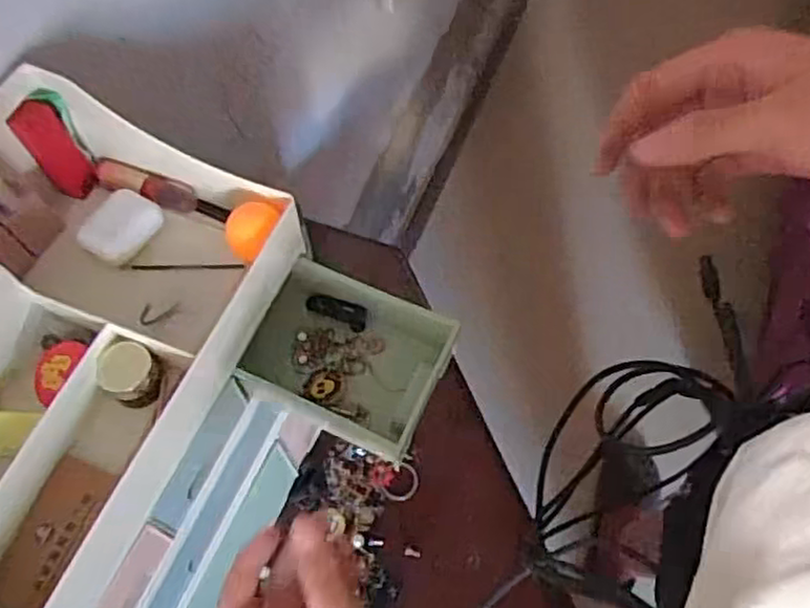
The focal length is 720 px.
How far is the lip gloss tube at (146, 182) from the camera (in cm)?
51.9
